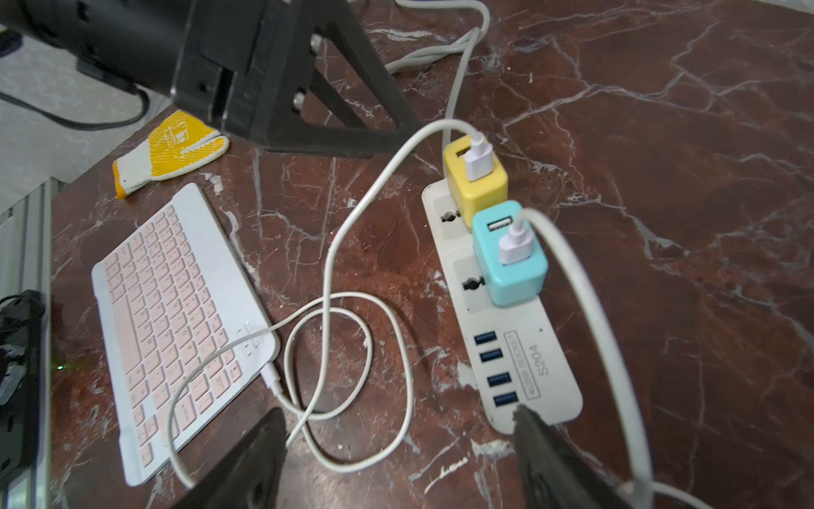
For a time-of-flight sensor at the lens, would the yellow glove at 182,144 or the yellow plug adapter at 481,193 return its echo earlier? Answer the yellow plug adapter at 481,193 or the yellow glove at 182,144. the yellow plug adapter
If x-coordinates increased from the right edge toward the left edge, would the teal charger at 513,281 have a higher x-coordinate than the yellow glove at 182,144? no
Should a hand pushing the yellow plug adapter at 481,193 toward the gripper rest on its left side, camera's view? no
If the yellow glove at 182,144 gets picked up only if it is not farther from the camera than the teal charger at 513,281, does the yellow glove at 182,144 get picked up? no
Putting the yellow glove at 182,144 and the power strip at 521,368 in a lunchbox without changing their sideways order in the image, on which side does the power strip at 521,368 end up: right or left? right
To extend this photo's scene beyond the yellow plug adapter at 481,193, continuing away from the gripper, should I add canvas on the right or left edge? right
